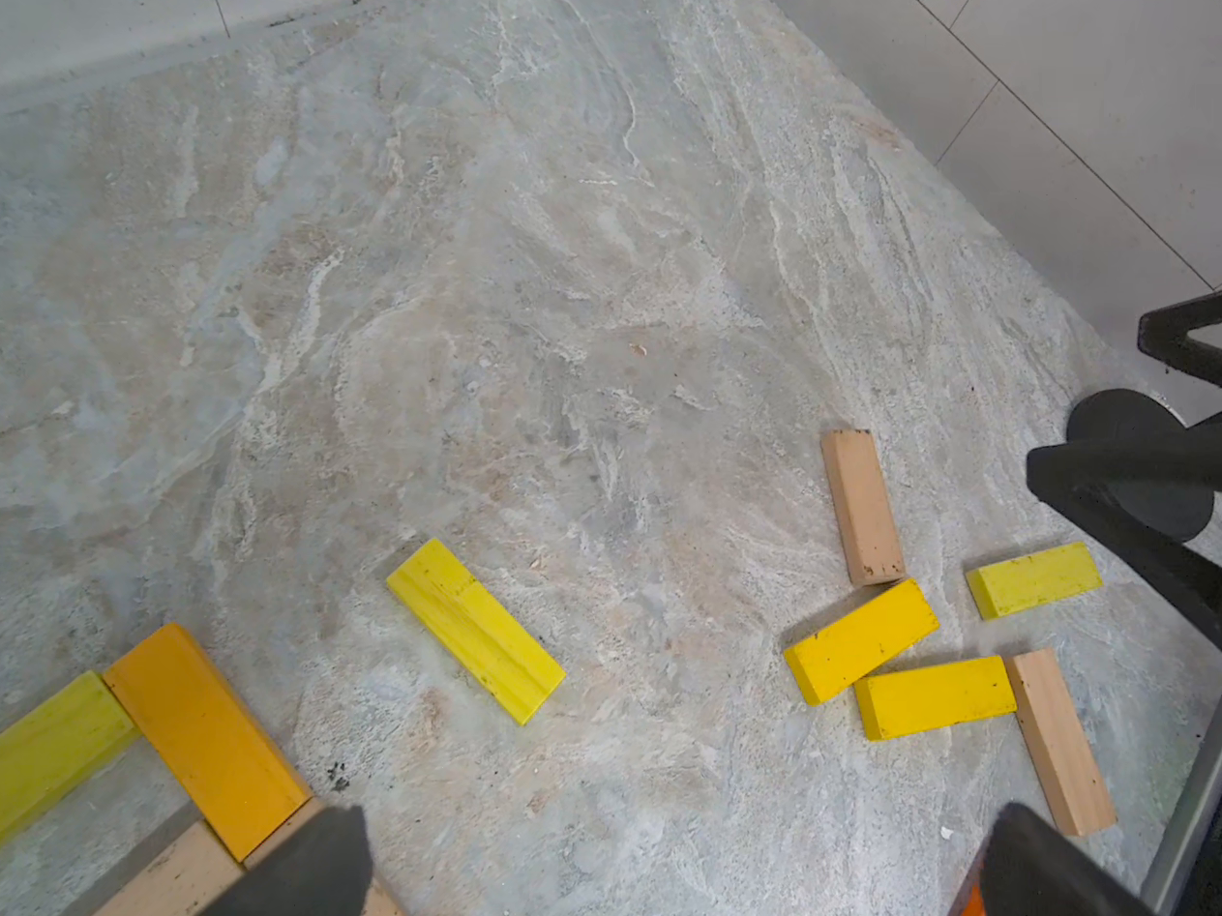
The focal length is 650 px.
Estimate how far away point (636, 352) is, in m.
0.392
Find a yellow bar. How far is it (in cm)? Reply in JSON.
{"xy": [910, 702], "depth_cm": 34.4}
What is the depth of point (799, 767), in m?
0.328
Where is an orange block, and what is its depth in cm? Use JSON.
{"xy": [221, 754], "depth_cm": 25.2}
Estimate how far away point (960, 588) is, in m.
0.397
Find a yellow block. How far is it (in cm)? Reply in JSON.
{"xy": [504, 658], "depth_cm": 29.5}
